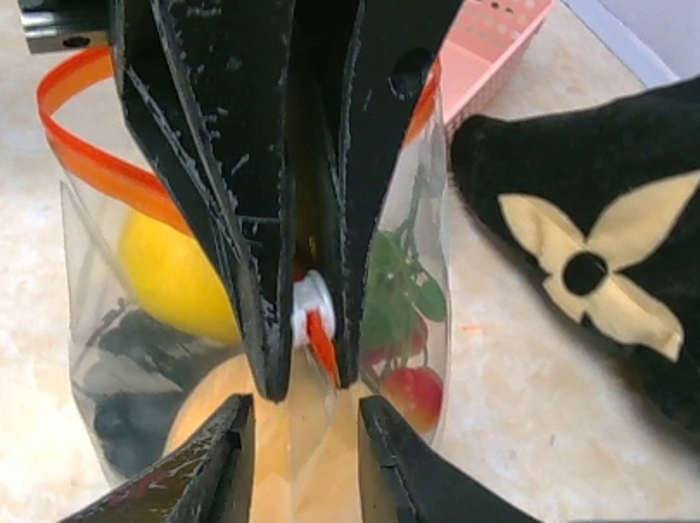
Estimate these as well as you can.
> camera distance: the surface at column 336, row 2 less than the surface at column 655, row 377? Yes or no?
yes
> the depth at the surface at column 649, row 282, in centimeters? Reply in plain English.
It's roughly 42.4 cm from the lens.
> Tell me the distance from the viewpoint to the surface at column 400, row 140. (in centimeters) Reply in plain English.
12.3 cm.
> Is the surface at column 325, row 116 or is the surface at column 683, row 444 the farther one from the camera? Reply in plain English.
It would be the surface at column 683, row 444.
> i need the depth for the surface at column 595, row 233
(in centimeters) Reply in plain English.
It's 45.0 cm away.
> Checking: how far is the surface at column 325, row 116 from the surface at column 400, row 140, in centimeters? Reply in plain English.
Around 1.5 cm, point to point.
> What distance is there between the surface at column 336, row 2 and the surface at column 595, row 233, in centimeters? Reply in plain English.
About 38.4 cm, straight-line.
